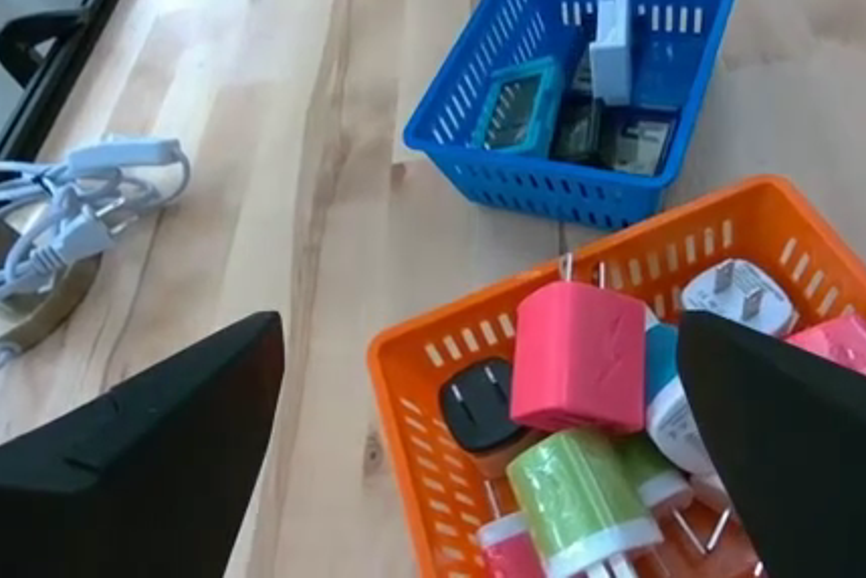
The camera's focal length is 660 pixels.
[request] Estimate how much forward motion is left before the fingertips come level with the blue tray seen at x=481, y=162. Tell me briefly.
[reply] 0.168 metres in the pointing direction.
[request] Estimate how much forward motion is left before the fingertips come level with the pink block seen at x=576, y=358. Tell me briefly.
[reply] 0.064 metres in the pointing direction.
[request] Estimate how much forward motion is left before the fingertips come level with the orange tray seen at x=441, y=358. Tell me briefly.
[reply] 0.105 metres in the pointing direction.
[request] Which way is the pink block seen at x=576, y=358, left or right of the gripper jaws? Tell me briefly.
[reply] For the pink block seen at x=576, y=358, it's right.
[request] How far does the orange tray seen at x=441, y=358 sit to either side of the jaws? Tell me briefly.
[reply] Should be 0.005 metres to the left.
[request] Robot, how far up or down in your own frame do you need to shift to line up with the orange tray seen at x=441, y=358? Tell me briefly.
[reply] Looks like 0.070 metres down.
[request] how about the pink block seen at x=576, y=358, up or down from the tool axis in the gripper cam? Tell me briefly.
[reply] Down, in its own frame.
